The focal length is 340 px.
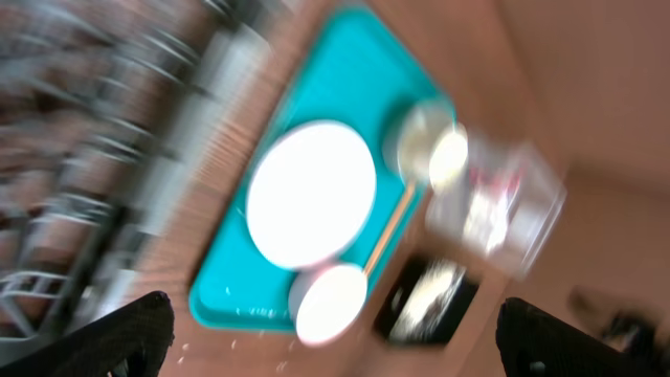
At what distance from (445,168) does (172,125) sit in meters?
0.328

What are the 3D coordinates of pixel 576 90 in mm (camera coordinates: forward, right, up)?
(650, 464, 191)

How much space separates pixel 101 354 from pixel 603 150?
3.379 feet

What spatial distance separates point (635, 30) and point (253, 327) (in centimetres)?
64.7

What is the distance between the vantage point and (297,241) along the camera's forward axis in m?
0.444

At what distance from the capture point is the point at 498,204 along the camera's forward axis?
710 mm

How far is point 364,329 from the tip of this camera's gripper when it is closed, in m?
0.583

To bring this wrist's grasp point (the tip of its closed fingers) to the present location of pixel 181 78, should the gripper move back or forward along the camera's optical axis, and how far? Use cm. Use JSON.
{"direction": "forward", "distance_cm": 20.0}

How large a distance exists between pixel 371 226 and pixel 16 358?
422 millimetres

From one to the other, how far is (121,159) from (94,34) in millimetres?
101

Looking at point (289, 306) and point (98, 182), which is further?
point (289, 306)

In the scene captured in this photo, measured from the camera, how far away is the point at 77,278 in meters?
0.297

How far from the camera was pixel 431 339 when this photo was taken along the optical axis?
2.534 ft

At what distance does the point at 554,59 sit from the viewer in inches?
23.52

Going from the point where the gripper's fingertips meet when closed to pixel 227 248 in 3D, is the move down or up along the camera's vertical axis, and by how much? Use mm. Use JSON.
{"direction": "down", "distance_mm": 35}

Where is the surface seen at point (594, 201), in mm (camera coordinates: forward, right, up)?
(943, 723, -34)

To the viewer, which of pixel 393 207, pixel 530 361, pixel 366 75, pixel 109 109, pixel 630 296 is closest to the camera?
pixel 530 361

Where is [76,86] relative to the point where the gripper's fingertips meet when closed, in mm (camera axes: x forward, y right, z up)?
(161, -197, 112)

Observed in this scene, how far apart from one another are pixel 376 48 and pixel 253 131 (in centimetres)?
18.7

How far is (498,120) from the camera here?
0.669 m

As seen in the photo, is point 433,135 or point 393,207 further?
point 393,207

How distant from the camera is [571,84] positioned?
64.0 cm

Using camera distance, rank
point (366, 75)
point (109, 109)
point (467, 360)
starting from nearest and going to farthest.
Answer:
1. point (109, 109)
2. point (366, 75)
3. point (467, 360)

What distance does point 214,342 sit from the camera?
431 mm

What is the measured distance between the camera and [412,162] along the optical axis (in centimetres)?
44.6

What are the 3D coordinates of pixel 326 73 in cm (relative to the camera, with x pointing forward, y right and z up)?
(39.2, -1.2, 13.3)

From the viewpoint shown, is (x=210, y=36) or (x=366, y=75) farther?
(x=366, y=75)
